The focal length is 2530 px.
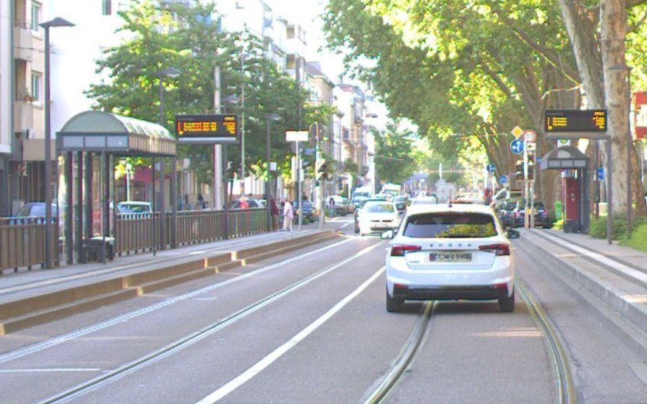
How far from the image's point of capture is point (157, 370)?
73.7 feet

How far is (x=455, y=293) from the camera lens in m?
32.4

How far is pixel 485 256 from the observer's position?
3241 cm

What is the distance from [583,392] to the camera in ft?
64.9

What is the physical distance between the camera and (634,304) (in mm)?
30835

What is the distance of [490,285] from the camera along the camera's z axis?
32.3 m

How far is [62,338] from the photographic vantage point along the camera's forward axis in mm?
27428

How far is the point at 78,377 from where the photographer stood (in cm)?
2148
